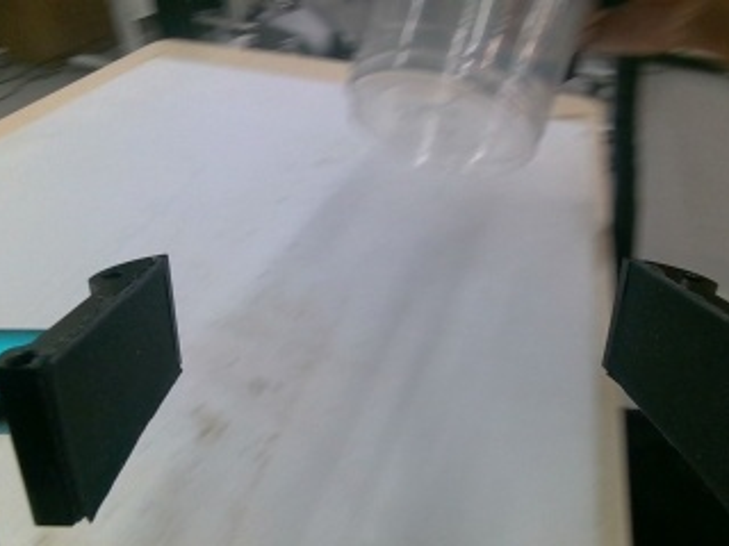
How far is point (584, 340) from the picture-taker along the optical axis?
0.935 ft

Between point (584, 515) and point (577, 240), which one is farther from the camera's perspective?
point (577, 240)

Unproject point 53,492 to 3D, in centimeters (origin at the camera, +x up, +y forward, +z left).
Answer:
(-2.8, 6.2, 4.0)

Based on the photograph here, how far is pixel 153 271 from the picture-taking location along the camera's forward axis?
0.085 meters

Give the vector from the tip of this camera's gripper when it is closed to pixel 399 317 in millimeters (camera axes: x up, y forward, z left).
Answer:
(-19, 178, -15)

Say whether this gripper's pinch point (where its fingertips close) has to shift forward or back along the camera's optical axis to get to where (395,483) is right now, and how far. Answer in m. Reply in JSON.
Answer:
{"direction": "forward", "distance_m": 0.104}

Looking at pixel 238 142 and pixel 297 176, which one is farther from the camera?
pixel 238 142

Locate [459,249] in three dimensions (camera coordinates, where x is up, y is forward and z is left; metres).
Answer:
(0.016, 0.341, -0.064)

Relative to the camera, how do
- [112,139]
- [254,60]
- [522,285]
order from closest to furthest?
[522,285] → [112,139] → [254,60]

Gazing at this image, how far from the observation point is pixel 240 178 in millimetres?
395

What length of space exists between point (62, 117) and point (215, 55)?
0.811 ft

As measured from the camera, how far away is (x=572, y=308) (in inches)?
11.94

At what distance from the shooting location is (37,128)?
0.447 meters

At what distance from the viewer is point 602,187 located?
40.9 centimetres

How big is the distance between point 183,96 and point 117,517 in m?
0.431

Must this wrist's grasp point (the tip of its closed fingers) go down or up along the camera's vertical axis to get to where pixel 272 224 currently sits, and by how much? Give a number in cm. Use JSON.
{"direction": "up", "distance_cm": 4.3}

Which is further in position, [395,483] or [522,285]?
[522,285]

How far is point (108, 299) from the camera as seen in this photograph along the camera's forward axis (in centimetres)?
7.4

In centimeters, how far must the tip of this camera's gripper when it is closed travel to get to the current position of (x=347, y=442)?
13.7

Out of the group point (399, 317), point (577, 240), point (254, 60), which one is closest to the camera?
point (399, 317)

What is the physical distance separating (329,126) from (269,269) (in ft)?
0.683

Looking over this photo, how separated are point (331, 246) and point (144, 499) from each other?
0.188 meters

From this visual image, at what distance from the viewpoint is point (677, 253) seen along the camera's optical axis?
0.353 m

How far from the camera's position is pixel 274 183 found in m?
0.392

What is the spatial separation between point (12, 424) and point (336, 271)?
26.1cm

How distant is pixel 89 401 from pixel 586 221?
37.0 centimetres

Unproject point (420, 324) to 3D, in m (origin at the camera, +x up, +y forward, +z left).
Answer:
(-0.030, 0.288, -0.032)
